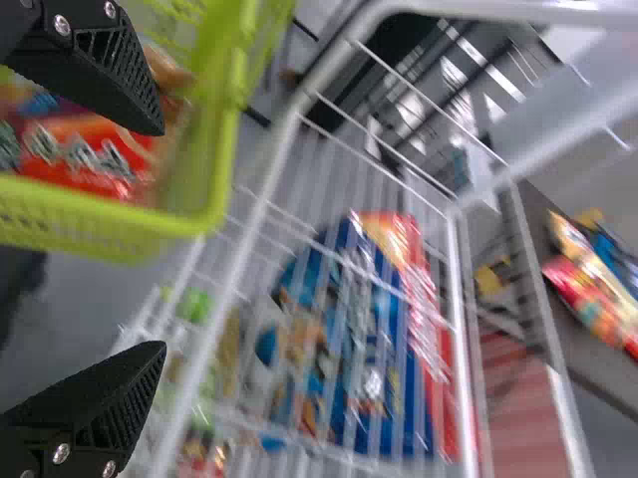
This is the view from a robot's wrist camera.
As for the spot at pixel (554, 114) and the spot at pixel (440, 410), the farther away is the spot at pixel (554, 114).
As for the spot at pixel (319, 409) and the spot at pixel (622, 145), the farther away is the spot at pixel (622, 145).
As for the spot at pixel (406, 455) and the spot at pixel (385, 117), the farther away is the spot at pixel (385, 117).
The distance between the lens and the spot at pixel (594, 287) is 107.9 centimetres.
In the real scene, the spot at pixel (554, 114) and the spot at pixel (440, 410) are separated by 215.8 centimetres, point to point.
Measured in 3D, the distance from the spot at pixel (406, 455) to the spot at pixel (319, 409) is 9.0 centimetres.
